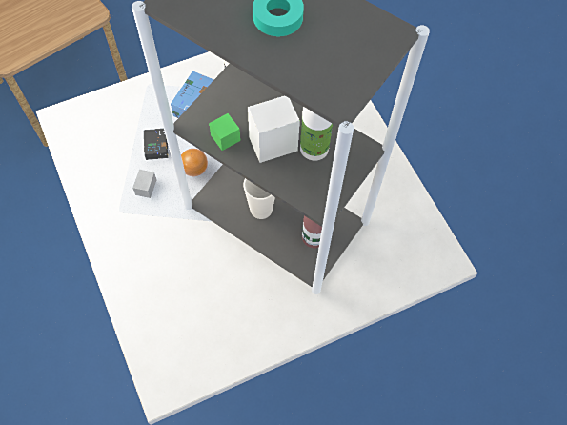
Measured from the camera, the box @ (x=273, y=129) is 1.07 meters away.
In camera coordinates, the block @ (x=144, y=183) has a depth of 1.44 meters.
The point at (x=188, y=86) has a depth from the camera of 1.54 meters.
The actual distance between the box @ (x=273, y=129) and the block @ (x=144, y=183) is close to 0.47 meters.
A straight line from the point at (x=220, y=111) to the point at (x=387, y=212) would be 0.47 meters long.
